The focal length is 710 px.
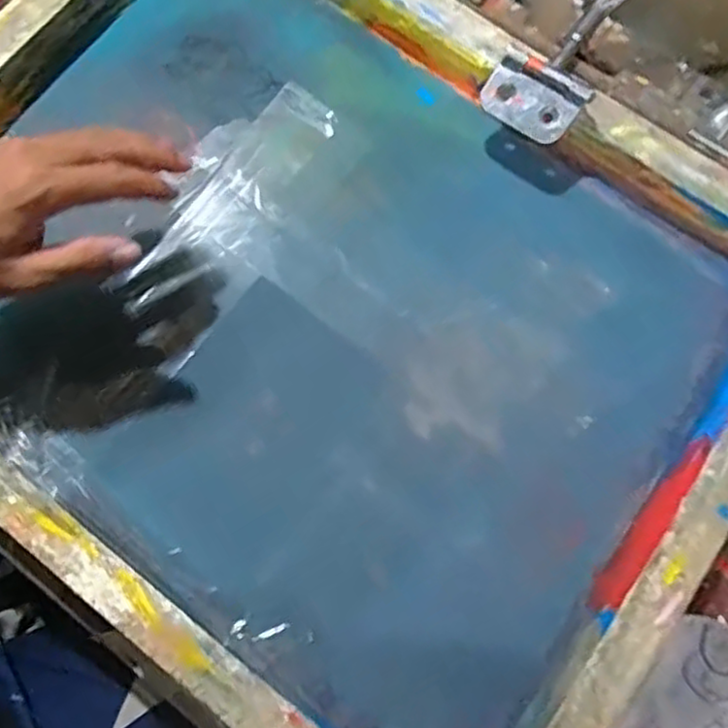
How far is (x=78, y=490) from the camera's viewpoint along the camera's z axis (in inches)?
16.36

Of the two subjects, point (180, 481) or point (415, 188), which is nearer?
point (180, 481)

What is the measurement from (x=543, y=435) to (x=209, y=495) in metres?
0.216

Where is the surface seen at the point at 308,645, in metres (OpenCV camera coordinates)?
(-0.035, 0.165, 0.420)

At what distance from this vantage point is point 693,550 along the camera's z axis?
17.15 inches

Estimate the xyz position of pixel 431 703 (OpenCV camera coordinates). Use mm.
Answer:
(36, 196, 427)

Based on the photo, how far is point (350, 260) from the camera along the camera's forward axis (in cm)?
48.8

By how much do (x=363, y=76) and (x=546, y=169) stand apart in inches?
5.78

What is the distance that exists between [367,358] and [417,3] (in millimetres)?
251

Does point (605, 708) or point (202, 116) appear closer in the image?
point (605, 708)

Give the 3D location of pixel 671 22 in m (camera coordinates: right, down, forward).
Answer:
(0.231, -0.264, 0.588)

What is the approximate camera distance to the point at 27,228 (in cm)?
32.5

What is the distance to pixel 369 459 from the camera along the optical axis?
45.6cm

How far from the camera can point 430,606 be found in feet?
1.445

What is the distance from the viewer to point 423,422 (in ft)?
1.538

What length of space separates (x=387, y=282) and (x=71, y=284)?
211mm

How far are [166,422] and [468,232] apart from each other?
9.57 inches

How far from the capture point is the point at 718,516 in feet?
1.458

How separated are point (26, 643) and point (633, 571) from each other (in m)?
0.414

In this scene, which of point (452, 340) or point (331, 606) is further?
point (452, 340)

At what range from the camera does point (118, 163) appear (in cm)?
34.8
